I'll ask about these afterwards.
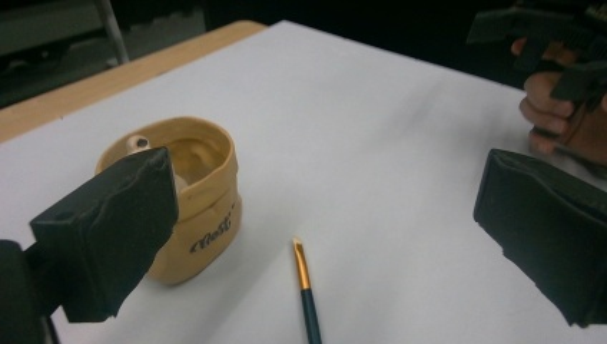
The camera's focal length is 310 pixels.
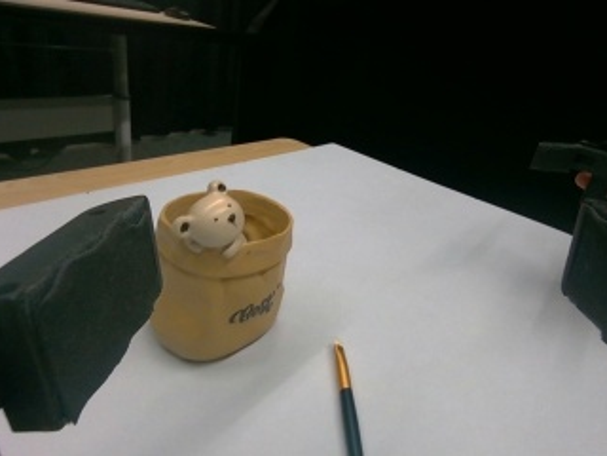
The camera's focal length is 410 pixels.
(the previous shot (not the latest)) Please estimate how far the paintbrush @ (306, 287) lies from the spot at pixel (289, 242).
40 millimetres

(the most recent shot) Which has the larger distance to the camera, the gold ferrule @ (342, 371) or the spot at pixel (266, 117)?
the spot at pixel (266, 117)

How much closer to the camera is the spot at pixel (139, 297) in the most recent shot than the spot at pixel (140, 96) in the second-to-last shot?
281 millimetres

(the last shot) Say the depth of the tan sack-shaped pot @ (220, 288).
218 millimetres

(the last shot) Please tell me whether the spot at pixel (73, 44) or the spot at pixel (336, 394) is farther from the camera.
the spot at pixel (73, 44)

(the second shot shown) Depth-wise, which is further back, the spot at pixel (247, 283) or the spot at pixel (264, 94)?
the spot at pixel (264, 94)

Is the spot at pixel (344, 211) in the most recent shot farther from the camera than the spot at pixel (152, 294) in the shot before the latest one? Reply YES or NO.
YES

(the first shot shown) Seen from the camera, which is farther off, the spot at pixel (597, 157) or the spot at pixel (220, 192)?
the spot at pixel (597, 157)

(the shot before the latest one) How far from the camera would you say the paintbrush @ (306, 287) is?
202 millimetres

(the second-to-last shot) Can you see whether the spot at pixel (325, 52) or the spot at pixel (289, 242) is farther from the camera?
the spot at pixel (325, 52)

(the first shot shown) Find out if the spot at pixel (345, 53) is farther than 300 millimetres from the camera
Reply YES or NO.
YES

